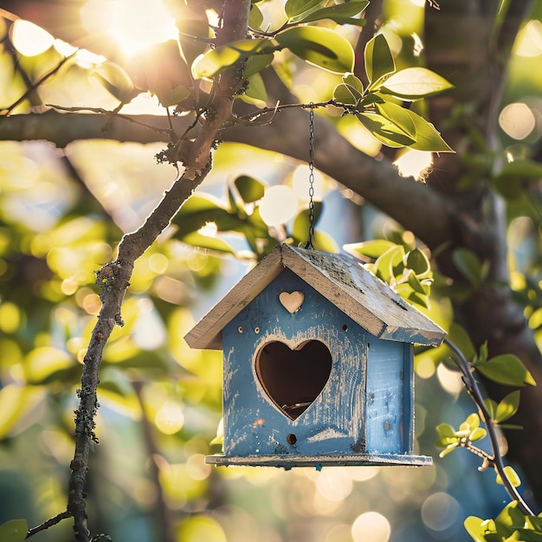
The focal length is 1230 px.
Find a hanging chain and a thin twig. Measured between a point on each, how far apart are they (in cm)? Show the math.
Hanging chain: pixel (311, 177), depth: about 112.0 cm
Thin twig: pixel (487, 422), depth: about 118.4 cm
Difference across the image: about 28.9 cm
Depth difference = 118.4 - 112.0 = 6.4 cm
Distance = sqrt(difference across the image^2 + depth difference^2) = sqrt(28.9^2 + 6.4^2) = 29.6 cm
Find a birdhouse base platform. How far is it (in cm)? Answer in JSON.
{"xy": [319, 461], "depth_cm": 104.5}
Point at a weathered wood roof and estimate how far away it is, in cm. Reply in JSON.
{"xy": [327, 284], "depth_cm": 106.1}
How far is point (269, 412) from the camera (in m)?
1.101
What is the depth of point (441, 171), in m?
1.547
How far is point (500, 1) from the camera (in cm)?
151.3
